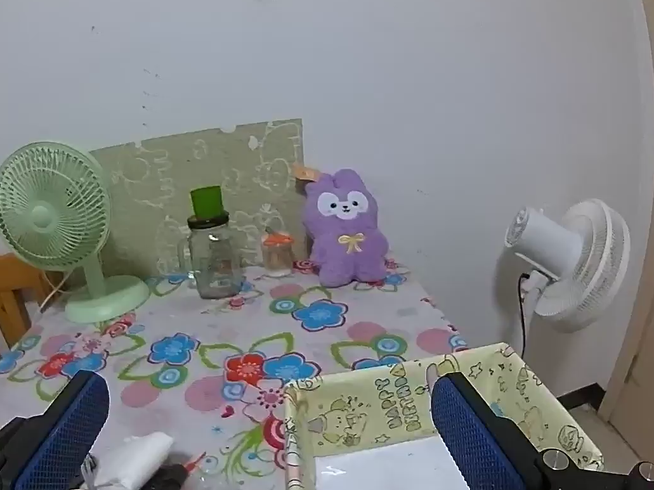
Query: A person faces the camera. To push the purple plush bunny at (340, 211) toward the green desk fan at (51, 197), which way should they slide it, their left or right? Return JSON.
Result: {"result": "right"}
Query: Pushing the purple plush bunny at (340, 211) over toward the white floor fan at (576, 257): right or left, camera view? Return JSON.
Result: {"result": "right"}
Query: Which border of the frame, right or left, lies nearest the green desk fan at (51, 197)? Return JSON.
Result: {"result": "left"}
